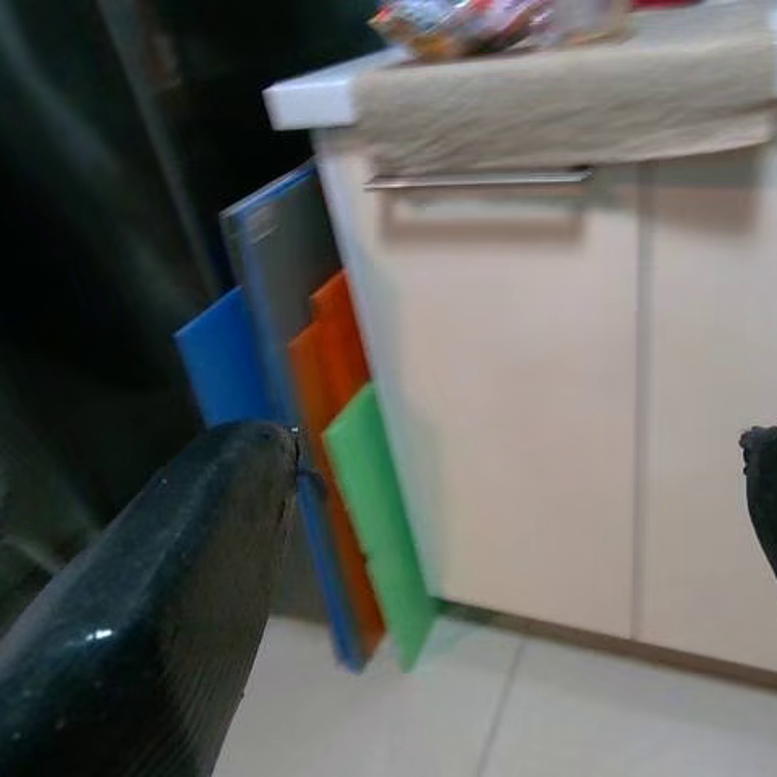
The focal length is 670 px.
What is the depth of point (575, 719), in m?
0.86
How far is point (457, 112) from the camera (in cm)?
51.0
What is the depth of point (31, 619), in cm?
5.9
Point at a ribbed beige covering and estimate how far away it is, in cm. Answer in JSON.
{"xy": [683, 88], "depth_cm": 44.6}
